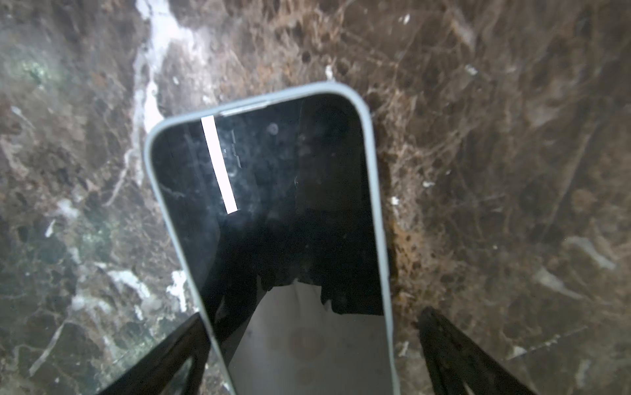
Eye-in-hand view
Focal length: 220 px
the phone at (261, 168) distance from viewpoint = 78 mm
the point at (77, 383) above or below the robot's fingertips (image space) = below
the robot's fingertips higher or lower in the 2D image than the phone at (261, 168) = lower
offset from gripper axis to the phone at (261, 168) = left by 18 mm / up by 61 mm
